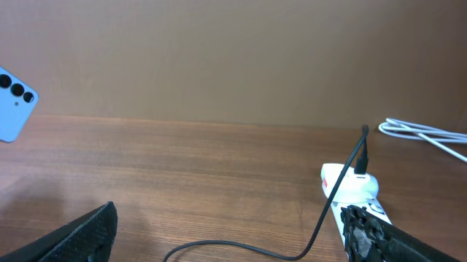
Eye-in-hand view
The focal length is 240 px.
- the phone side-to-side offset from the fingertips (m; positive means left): 0.25
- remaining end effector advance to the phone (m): 0.19
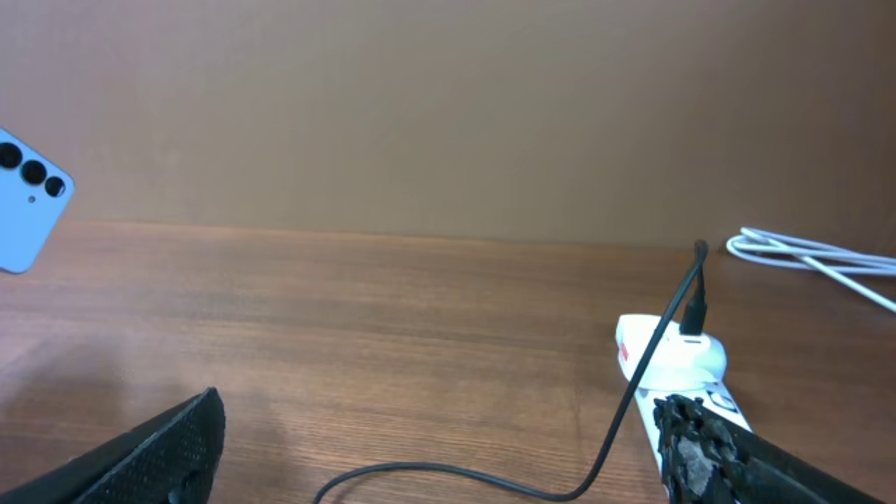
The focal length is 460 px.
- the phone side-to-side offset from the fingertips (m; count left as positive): 0.25
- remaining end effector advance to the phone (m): 0.19
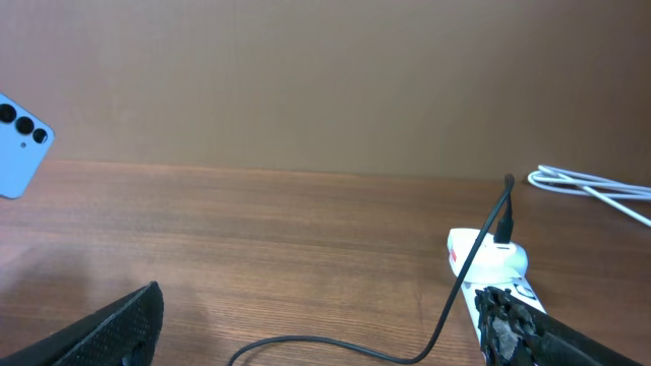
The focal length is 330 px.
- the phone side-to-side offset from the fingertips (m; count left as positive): 0.25
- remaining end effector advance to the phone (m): 0.19
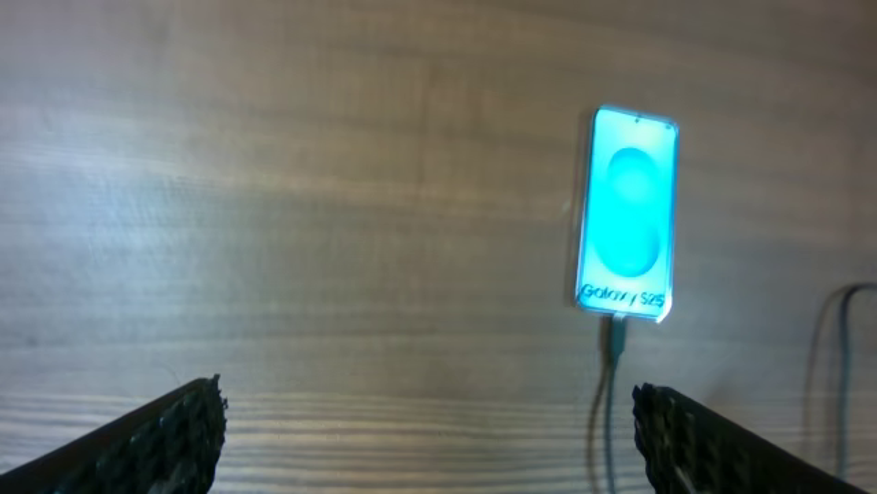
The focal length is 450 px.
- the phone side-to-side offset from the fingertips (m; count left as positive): -0.13
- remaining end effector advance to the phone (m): 0.21
